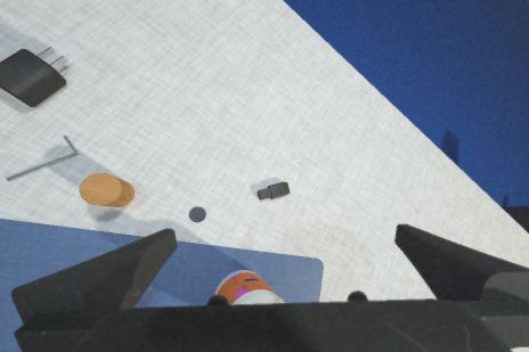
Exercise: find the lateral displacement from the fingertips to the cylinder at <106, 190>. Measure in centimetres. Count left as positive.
17.6

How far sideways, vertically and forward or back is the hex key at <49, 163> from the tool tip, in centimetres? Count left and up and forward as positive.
[25.5, 1.2, 13.9]

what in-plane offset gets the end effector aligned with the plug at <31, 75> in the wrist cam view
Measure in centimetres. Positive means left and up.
[25.3, 9.9]

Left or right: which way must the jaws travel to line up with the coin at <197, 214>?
left

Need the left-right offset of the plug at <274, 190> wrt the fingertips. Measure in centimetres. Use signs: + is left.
1.8

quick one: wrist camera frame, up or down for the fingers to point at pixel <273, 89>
up

